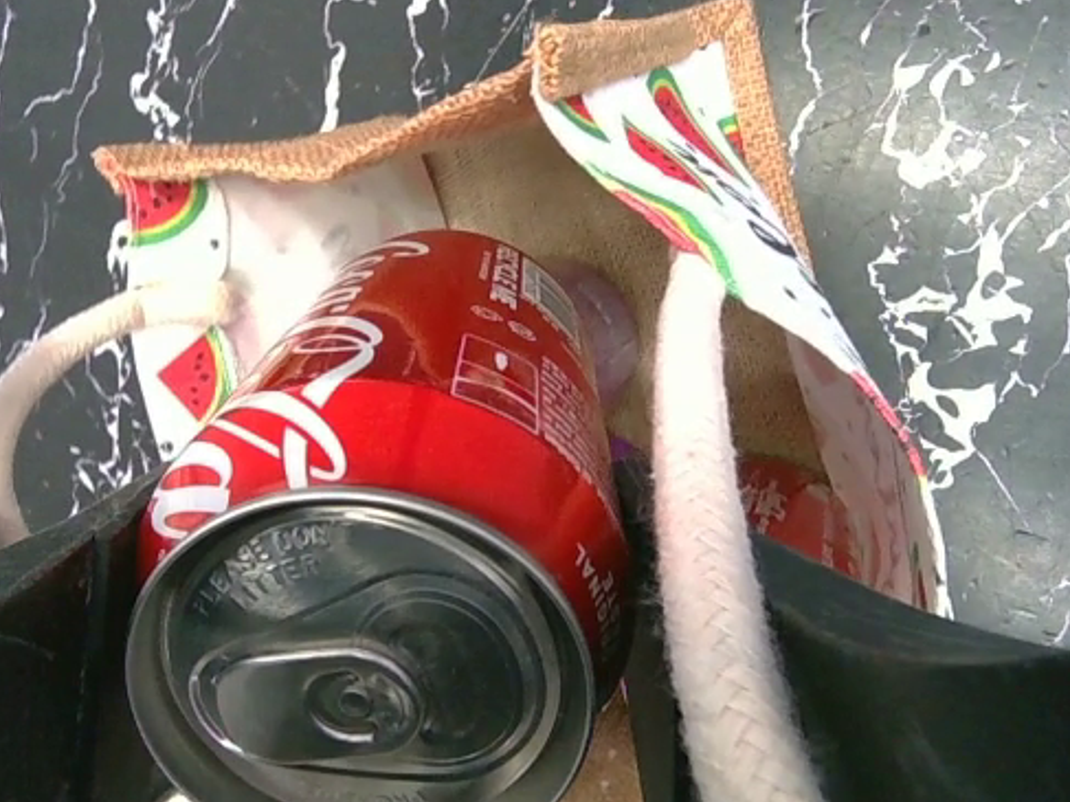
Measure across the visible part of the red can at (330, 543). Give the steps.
Physical size ≈ 6.2 cm
Opposite edges: (141, 525), (628, 572)
Size in pixels = sqrt((628 - 141)^2 + (572 - 525)^2) = 489 px
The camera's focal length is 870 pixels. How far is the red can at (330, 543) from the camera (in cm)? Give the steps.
Distance from the camera = focal length * physical size / size in pixels = 870 * 6.2 / 489 = 11.0 cm
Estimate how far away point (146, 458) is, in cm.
43.5
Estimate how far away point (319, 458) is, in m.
0.10
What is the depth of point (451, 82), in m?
0.34
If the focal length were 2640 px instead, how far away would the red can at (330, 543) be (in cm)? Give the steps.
Distance from the camera = focal length * physical size / size in pixels = 2640 * 6.2 / 489 = 33.5 cm
